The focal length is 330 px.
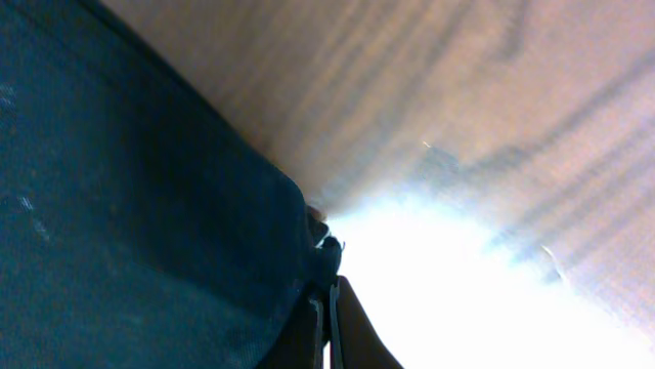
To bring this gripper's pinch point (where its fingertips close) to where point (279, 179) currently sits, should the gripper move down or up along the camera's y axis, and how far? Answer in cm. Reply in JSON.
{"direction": "up", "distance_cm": 3.6}

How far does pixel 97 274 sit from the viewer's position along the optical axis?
0.417ft

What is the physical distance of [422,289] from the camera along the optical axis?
14.1 cm

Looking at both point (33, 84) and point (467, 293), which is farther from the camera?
point (467, 293)

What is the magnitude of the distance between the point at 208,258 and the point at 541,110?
0.468 ft

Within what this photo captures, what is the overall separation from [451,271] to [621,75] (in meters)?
0.101

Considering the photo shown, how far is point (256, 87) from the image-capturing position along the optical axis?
0.121m

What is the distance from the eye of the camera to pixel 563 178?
0.135m

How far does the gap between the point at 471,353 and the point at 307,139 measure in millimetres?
120

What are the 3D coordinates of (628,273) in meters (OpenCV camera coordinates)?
(0.135, 0.040, 0.146)

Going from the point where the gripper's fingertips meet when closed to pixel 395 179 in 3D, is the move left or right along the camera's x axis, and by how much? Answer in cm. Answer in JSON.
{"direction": "right", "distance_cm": 2.8}

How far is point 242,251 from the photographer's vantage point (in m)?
0.128

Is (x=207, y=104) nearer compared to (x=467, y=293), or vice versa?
(x=207, y=104)

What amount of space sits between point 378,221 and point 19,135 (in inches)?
5.28

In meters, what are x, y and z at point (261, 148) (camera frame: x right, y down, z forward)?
(-0.024, -0.013, 0.126)

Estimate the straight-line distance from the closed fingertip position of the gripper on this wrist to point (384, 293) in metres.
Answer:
0.053

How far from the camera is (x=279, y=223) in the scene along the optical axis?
128 millimetres

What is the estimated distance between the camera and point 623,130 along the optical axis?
0.133 m

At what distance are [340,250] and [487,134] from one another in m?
0.074

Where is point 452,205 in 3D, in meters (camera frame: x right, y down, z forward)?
(0.052, 0.009, 0.135)

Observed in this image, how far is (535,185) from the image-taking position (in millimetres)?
135

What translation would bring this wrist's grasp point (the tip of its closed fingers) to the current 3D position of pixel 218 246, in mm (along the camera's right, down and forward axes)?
(-41, -10, 33)

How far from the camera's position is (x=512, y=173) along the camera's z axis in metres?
0.134

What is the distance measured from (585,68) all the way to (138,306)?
0.198 m

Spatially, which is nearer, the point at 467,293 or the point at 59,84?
the point at 59,84
